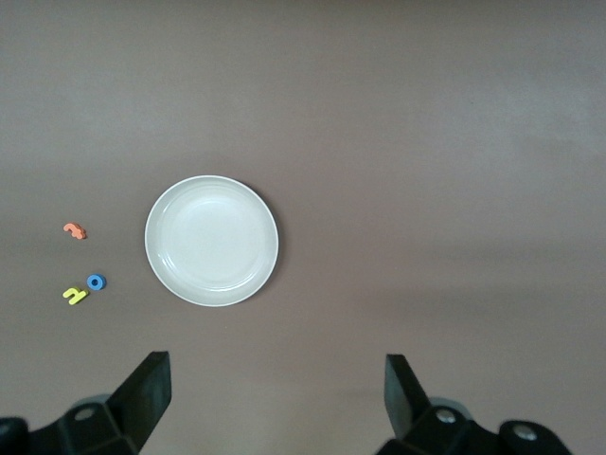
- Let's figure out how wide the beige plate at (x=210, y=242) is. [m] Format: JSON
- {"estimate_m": 0.200}
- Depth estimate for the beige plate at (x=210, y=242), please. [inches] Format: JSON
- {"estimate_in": 22.2}
